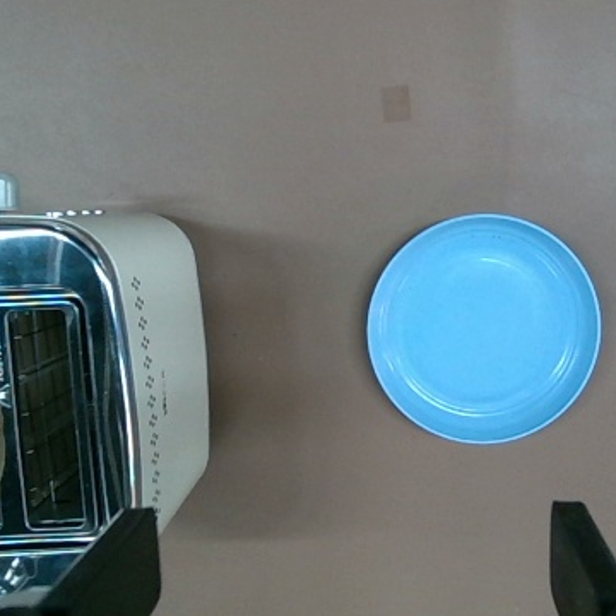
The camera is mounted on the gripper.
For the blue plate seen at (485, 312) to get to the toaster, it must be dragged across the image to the left.
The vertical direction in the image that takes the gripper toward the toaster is up.
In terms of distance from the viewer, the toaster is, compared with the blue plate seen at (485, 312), closer.
